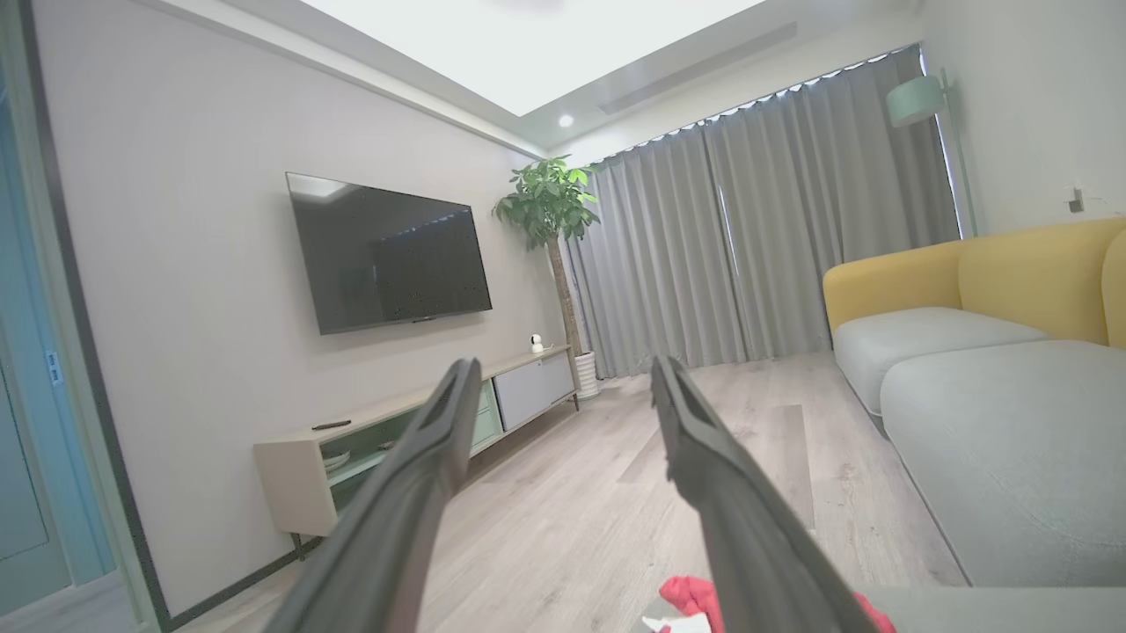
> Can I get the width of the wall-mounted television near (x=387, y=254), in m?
Roughly 0.711 m.
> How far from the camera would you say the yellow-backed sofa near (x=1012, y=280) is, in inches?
The depth is 64.5 in.
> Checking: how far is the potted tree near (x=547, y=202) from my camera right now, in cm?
It's about 325.8 cm away.
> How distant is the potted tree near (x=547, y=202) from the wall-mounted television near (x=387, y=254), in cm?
The distance is about 143.0 cm.
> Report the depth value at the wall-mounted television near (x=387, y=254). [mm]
Close to 2224 mm.
